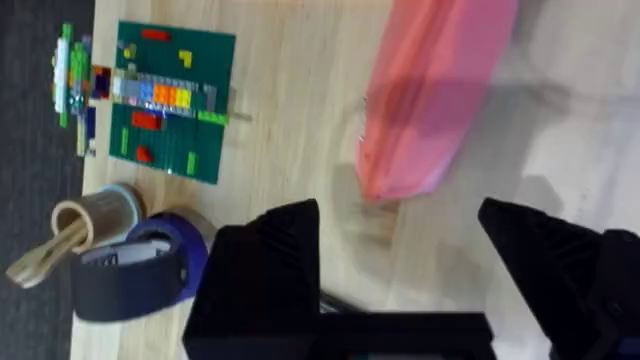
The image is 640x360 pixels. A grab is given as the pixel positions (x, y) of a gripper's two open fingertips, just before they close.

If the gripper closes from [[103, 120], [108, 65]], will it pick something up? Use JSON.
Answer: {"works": false, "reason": "too_narrow"}

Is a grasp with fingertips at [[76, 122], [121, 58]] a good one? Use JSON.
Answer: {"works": true}

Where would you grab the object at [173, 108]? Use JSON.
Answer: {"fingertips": [[154, 119], [160, 66]]}

